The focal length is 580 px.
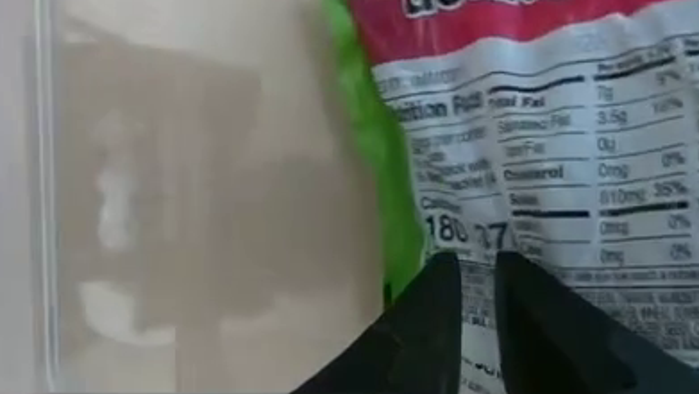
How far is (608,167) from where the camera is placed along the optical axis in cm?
9.2

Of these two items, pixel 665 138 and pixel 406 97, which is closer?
pixel 665 138

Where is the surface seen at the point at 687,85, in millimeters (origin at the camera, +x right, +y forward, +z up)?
(54, 86, 18)

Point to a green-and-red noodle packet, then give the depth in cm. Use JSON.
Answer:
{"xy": [664, 171], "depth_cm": 8.8}

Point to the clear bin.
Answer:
[181,133]

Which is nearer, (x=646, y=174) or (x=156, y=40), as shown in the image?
(x=646, y=174)

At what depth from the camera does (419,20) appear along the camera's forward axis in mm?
110

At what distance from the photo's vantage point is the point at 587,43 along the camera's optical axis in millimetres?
95

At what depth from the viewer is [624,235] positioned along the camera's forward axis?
0.298 ft

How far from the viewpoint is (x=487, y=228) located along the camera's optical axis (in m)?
0.10

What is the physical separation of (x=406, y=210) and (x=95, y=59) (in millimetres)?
68

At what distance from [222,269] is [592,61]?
87 millimetres

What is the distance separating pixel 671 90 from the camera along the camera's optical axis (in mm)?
88

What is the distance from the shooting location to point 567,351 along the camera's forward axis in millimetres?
66

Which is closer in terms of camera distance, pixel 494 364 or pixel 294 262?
pixel 494 364

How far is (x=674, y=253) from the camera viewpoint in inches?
3.44

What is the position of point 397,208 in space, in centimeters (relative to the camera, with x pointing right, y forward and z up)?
(1.1, 12.4, -0.2)

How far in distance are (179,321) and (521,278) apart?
7.7cm
